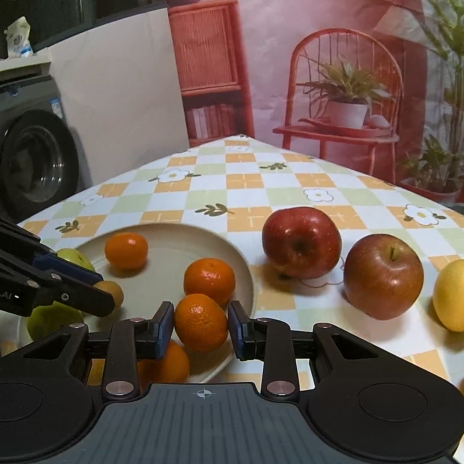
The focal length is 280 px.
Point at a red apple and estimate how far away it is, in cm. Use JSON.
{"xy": [302, 241], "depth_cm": 20.0}
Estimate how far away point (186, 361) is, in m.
0.139
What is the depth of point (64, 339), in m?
0.081
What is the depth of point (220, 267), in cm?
19.9
